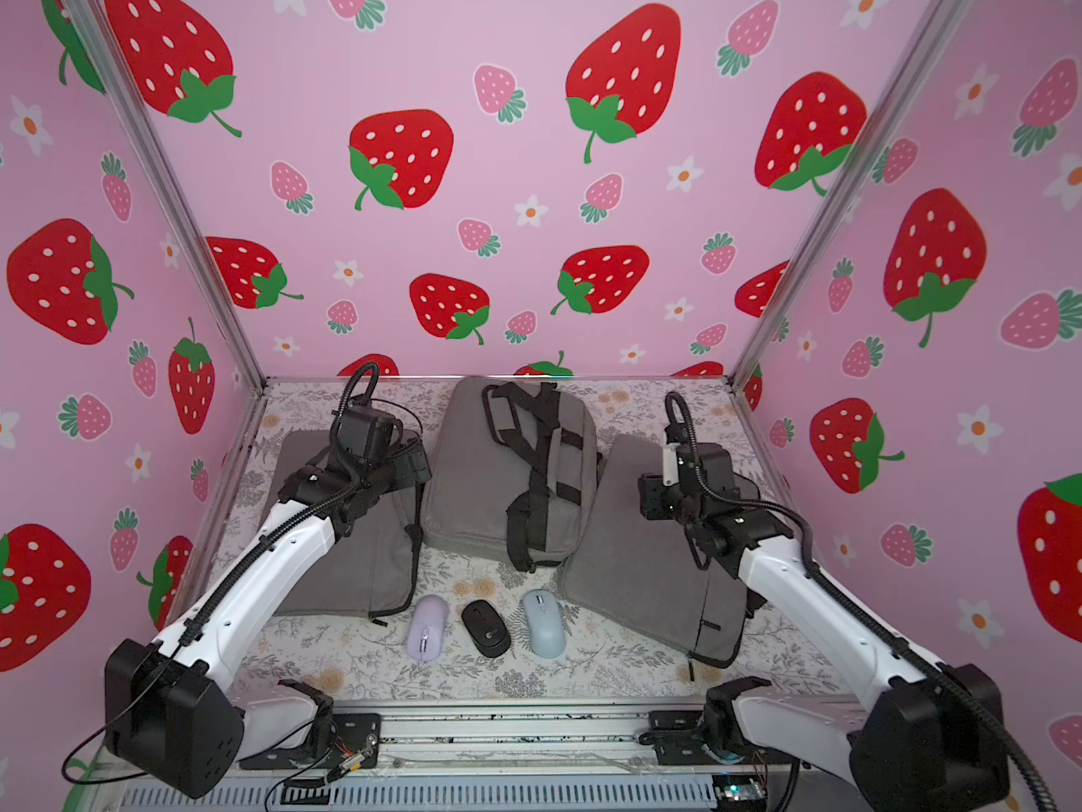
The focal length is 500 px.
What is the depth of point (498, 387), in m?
1.11
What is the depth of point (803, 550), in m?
0.54
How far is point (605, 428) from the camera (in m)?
1.15
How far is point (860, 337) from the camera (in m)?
0.87
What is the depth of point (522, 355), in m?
1.21
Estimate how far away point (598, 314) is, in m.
1.13
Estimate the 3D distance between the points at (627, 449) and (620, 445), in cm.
2.1
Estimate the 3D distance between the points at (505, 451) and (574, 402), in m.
0.22
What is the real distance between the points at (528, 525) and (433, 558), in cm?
18.9
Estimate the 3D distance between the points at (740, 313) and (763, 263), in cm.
12.4
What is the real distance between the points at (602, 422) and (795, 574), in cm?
65.1
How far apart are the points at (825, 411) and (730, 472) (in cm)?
48.9
